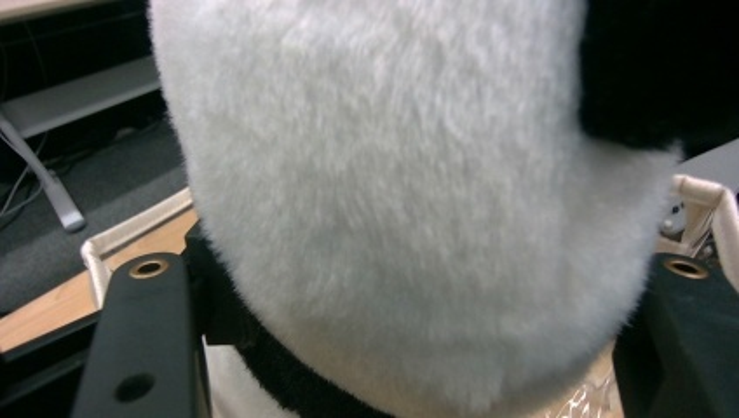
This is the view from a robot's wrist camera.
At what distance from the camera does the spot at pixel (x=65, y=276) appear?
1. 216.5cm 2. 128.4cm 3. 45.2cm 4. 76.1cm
2
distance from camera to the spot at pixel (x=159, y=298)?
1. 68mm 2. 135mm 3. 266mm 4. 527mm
1
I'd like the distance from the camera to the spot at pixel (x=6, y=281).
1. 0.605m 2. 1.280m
2
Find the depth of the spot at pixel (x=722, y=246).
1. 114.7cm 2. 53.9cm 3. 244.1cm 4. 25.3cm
4
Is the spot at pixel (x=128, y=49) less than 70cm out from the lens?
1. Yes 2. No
2
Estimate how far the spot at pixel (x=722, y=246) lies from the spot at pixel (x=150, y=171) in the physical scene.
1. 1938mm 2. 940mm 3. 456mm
1
